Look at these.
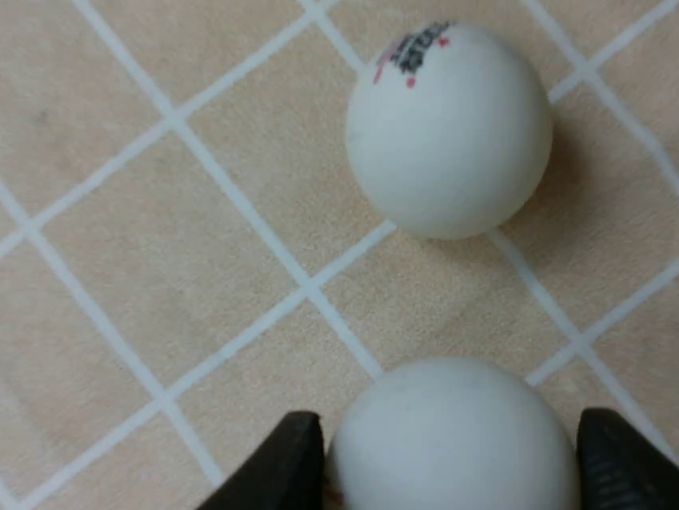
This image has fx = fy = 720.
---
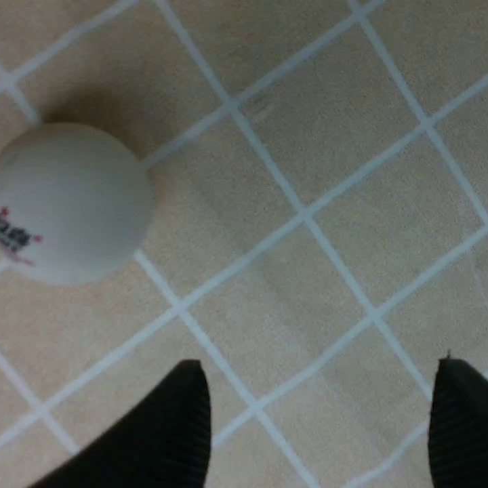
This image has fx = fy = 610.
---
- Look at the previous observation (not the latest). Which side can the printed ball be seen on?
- right
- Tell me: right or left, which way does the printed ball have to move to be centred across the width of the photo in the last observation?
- right
